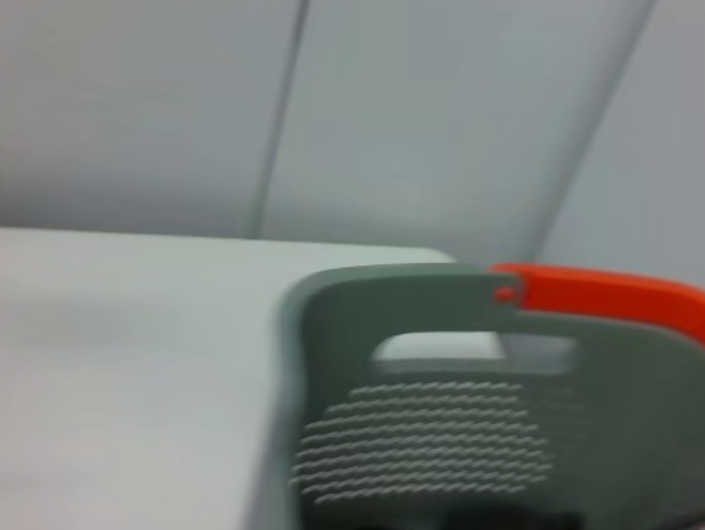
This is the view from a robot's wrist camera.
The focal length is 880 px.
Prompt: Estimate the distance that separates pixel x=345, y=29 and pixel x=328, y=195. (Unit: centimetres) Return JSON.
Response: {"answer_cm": 14.8}

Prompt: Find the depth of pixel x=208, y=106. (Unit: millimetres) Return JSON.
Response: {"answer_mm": 679}

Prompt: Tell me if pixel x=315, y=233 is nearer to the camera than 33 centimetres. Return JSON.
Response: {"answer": false}

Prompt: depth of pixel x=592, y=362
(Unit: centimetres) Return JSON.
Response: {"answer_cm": 46.8}

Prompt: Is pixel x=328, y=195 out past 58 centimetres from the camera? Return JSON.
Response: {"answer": true}

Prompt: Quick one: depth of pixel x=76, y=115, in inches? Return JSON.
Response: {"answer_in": 26.2}

